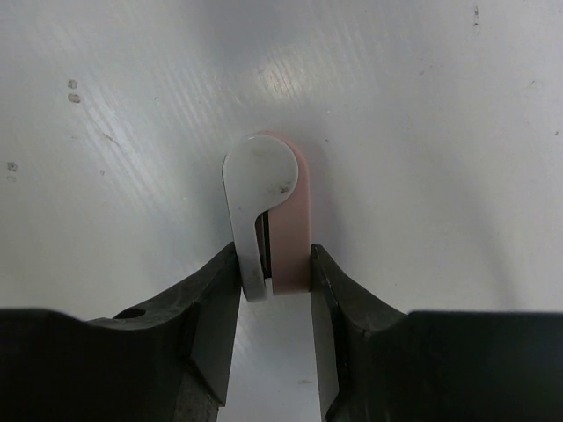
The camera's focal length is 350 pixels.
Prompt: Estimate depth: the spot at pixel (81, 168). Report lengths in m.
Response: Approx. 0.138 m

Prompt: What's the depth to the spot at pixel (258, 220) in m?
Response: Approx. 0.125 m

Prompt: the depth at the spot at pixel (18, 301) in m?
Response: Approx. 0.151 m

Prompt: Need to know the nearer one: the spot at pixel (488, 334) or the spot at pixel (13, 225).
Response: The spot at pixel (488, 334)

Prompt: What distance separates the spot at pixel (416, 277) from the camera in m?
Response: Approx. 0.158 m

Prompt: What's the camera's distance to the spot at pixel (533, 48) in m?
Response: Approx. 0.137 m

